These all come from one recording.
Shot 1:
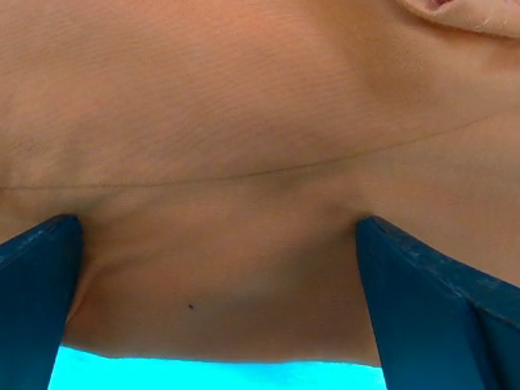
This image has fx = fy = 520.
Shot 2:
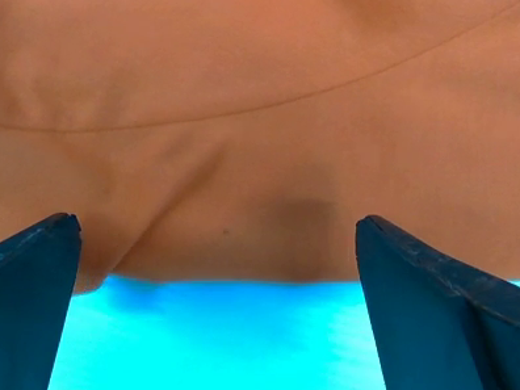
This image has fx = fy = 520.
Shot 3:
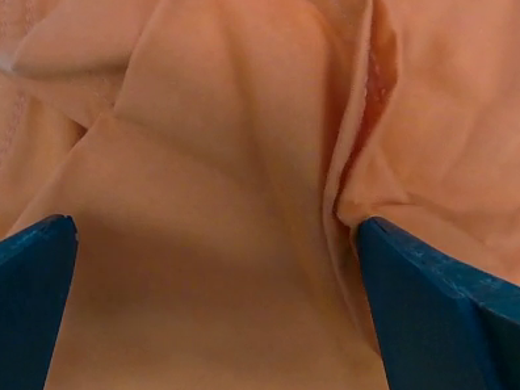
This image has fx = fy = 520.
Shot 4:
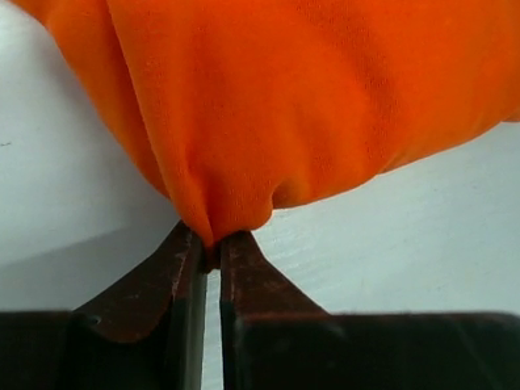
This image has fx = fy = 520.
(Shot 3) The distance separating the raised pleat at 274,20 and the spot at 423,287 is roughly 84 mm.
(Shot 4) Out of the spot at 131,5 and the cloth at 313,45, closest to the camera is the spot at 131,5.
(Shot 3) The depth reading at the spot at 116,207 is 158 mm.
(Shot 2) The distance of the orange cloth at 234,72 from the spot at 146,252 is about 66 mm.
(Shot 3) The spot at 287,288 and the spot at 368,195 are 40 mm apart.
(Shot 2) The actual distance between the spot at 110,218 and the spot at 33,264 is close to 50 mm.
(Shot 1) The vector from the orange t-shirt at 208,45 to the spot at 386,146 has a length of 55 mm.
